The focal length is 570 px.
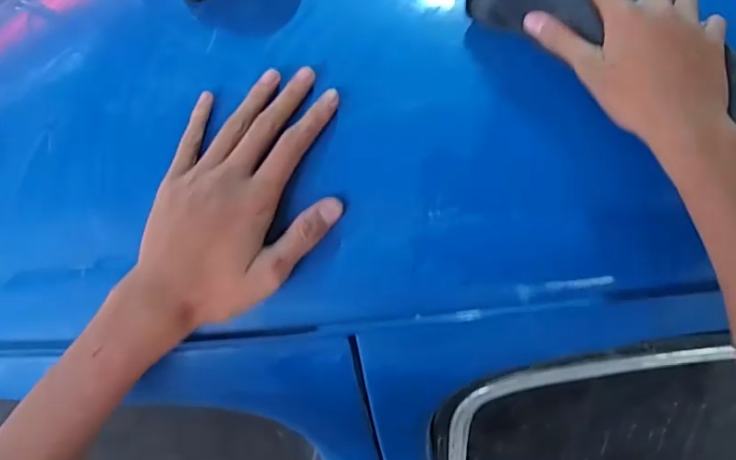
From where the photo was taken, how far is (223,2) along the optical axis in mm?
414

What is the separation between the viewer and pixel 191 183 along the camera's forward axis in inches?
13.17

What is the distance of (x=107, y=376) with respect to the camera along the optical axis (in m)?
0.30

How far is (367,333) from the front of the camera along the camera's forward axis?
0.35m

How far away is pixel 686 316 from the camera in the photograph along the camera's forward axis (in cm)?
35.4

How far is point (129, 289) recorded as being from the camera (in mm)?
312

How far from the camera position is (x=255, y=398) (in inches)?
14.69

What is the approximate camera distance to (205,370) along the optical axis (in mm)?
358

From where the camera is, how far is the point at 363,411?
1.247 feet
